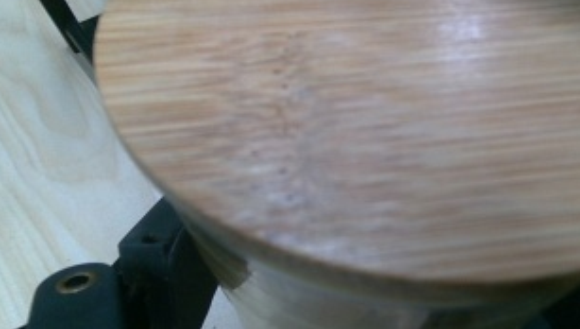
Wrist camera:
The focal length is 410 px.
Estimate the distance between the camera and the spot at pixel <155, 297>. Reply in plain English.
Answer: The camera is 70 millimeters from the spot at pixel <155, 297>.
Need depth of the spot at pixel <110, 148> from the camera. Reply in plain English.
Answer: Depth: 190 millimeters.
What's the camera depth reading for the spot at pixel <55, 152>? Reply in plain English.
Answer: About 191 millimeters.
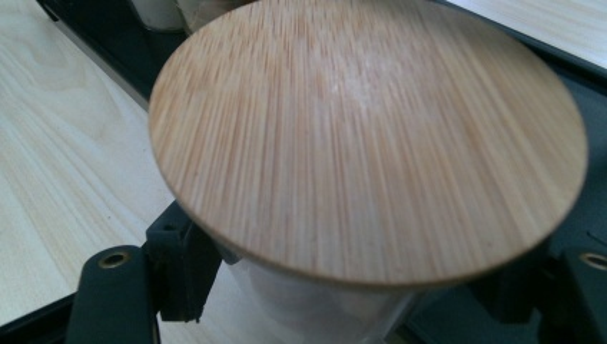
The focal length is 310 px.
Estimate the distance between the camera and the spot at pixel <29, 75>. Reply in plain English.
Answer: The camera is 220 millimeters from the spot at pixel <29, 75>.
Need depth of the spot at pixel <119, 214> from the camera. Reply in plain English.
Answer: Depth: 163 millimeters.
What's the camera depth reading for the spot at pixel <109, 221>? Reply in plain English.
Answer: About 161 millimeters.
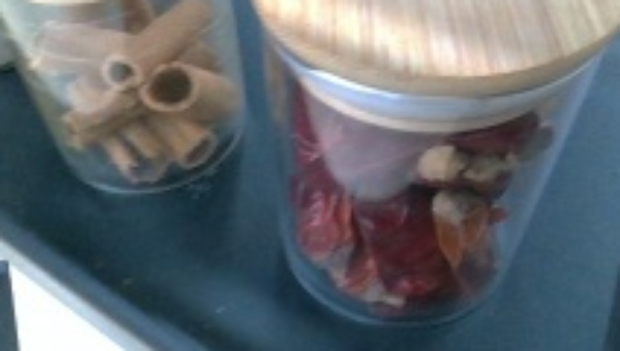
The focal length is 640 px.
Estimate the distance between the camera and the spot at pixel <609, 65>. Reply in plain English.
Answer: The camera is 233 millimeters from the spot at pixel <609, 65>.
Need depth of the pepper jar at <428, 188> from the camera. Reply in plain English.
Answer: Depth: 129 millimeters.
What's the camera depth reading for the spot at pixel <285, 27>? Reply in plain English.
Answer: About 110 millimeters.
